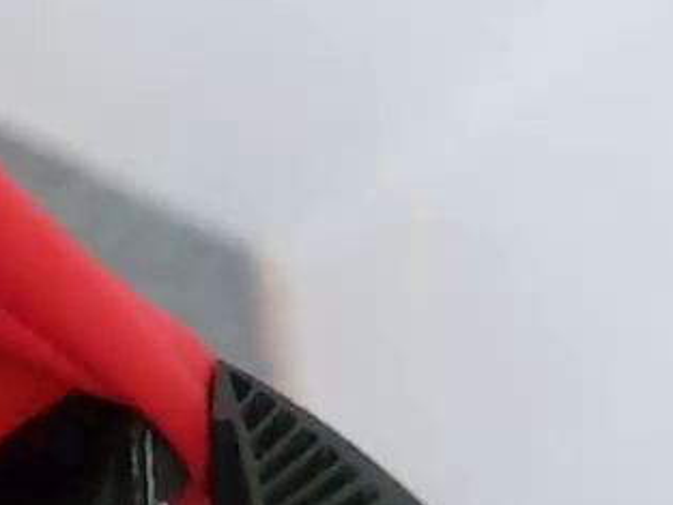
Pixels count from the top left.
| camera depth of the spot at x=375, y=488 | 0.106 metres |
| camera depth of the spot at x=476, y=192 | 0.674 metres |
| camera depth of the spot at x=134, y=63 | 0.607 metres |
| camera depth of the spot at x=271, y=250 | 0.771 metres |
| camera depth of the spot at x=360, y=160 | 0.717 metres |
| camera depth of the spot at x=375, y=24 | 0.617 metres |
